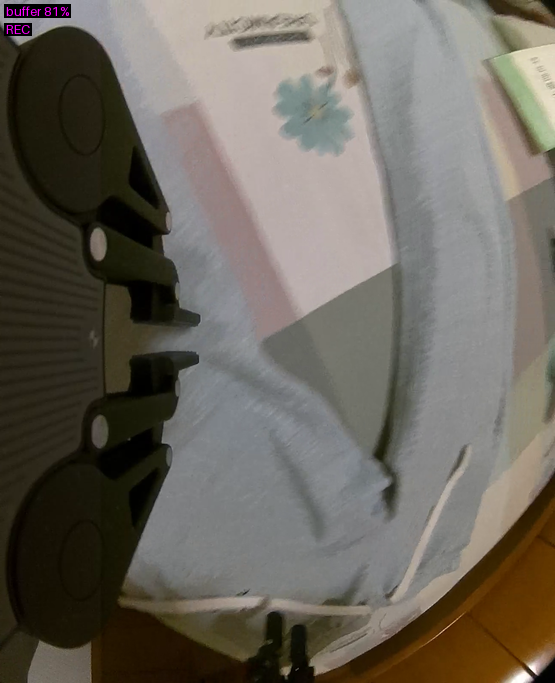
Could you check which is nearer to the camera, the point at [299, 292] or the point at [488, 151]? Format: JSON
{"estimate": "point at [299, 292]"}
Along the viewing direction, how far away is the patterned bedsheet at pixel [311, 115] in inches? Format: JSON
{"estimate_in": 8}
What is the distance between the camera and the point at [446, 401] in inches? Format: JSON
{"estimate_in": 11}
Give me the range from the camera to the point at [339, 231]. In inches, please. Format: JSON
{"estimate_in": 9}
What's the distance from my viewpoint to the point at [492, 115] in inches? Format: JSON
{"estimate_in": 10}
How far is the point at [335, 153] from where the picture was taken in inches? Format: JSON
{"estimate_in": 8}
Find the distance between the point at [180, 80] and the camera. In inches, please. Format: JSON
{"estimate_in": 6}
